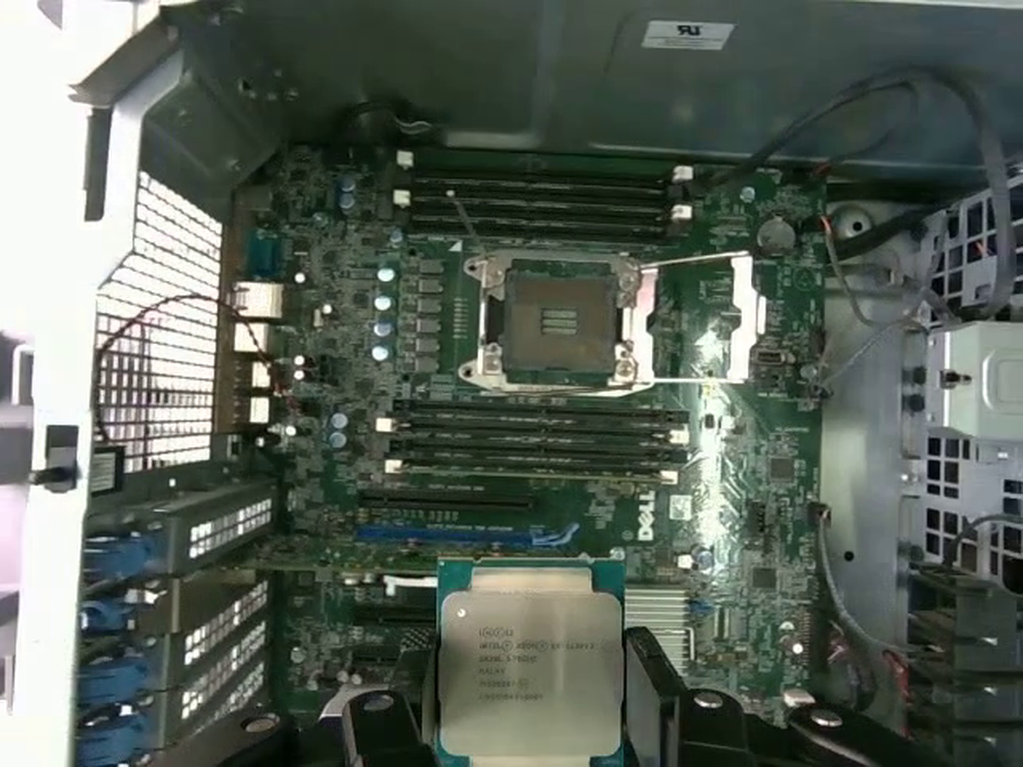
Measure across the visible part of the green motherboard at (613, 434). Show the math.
Real size ≈ 28.7 cm
Opposite edges: (276, 431), (818, 437)
Size in the image = √((818 - 276)² + (437 - 431)²) = 542 px
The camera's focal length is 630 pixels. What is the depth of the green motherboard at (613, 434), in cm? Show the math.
Depth = focal length · real size / size in the image = 630 · 28.7 / 542 = 33.4 cm
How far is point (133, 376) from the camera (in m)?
0.23
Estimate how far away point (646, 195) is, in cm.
33.4
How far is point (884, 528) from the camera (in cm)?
35.1
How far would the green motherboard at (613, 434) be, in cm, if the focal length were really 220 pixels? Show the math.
Depth = focal length · real size / size in the image = 220 · 28.7 / 542 = 11.6 cm
